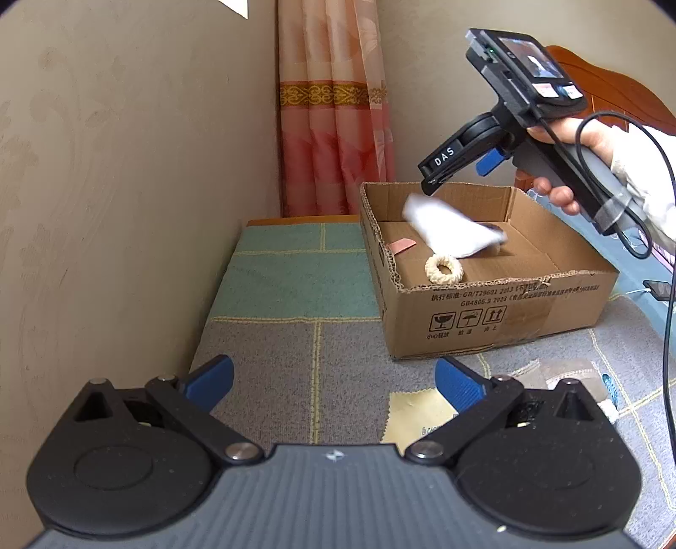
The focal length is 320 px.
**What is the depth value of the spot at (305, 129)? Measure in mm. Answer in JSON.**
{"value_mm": 738}

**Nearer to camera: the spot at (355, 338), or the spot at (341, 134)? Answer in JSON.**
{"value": "spot at (355, 338)"}

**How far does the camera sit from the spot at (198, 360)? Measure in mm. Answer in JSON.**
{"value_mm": 260}

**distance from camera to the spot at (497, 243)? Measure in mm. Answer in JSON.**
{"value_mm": 359}

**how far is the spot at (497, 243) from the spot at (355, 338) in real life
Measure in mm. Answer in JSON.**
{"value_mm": 226}

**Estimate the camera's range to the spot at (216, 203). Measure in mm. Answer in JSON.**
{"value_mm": 364}

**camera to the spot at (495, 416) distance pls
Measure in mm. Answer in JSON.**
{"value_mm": 68}

